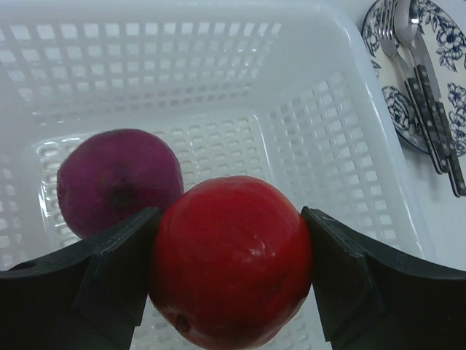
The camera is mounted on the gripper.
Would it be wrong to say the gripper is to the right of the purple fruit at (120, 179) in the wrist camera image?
no
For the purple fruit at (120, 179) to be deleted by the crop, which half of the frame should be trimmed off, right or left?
left
